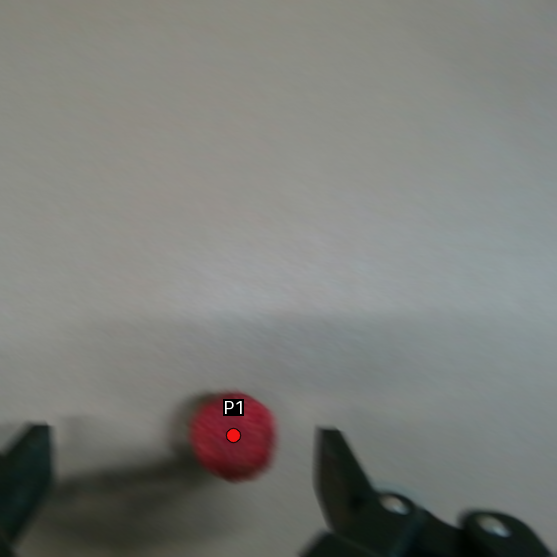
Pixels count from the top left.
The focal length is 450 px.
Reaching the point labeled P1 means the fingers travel 2 cm right, 1 cm up and 0 cm back.
